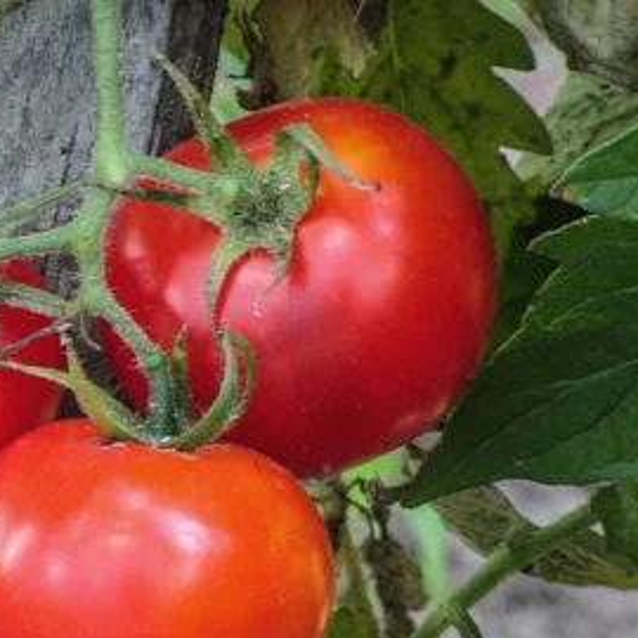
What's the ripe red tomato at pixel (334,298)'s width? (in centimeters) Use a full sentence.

The width of the ripe red tomato at pixel (334,298) is 6.5 cm.

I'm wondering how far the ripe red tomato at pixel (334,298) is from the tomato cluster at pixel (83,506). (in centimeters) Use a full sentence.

distance from the tomato cluster at pixel (83,506) to the ripe red tomato at pixel (334,298) is roughly 5.7 cm

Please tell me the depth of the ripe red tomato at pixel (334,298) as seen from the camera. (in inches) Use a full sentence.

Seen from the camera, the ripe red tomato at pixel (334,298) lies at a depth of 18.9 in.

